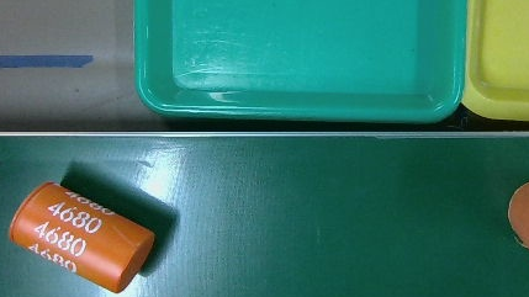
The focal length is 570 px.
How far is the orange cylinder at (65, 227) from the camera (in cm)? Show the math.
Physical size ~ 8.8 cm
Endpoints: (21, 206), (141, 265)
Size in the image = sqrt((141 - 21)**2 + (265 - 206)**2) = 134 px
Depth = focal length * physical size / size in the image = 570 * 8.8 / 134 = 37.4 cm
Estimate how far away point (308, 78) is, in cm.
45.7
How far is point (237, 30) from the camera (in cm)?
45.7
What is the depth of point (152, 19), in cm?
44.4
